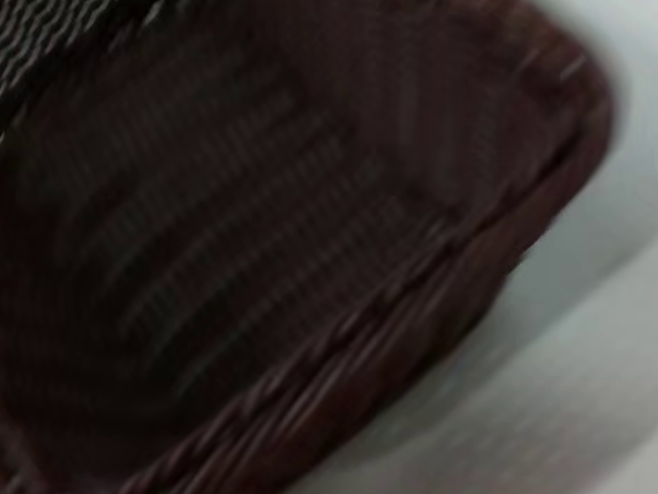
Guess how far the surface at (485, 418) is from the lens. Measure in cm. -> About 33.0 cm.
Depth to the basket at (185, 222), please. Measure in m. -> About 0.397 m.
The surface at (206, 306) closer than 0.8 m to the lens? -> Yes.
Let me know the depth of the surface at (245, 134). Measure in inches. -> About 16.3 in.
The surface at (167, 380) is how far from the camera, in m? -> About 0.356 m.
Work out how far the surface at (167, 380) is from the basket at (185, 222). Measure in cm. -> About 7.8 cm.
